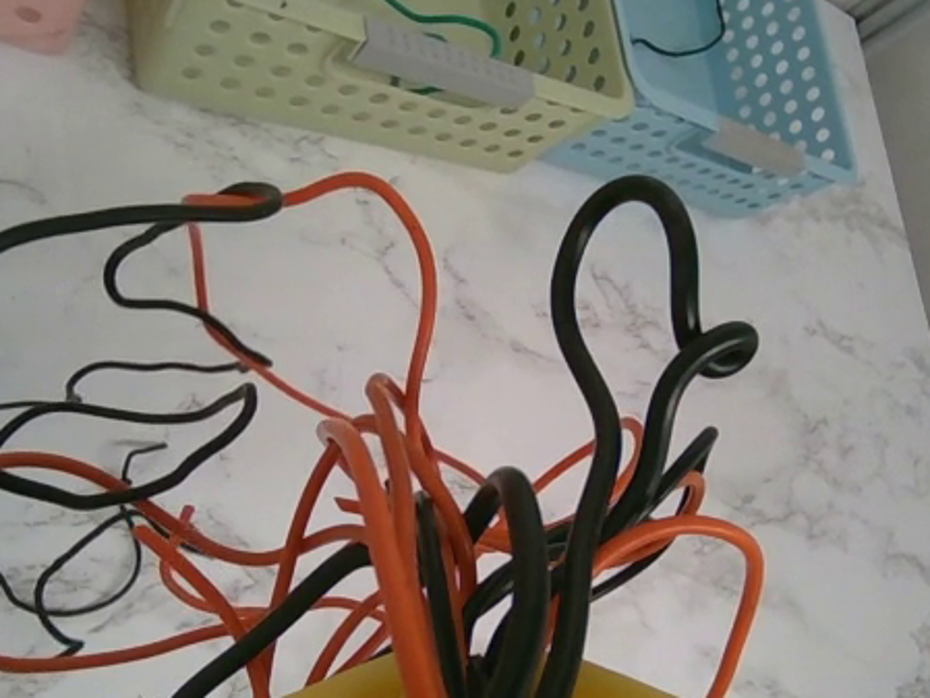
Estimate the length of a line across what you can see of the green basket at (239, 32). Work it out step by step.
Actual size ≈ 21.2 cm
Edge pixels: (135, 60), (622, 60)
Size in pixels = 622 - 135 = 487 px
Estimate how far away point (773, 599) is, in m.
0.482
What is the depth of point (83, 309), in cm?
28.7
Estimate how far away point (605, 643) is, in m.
0.396
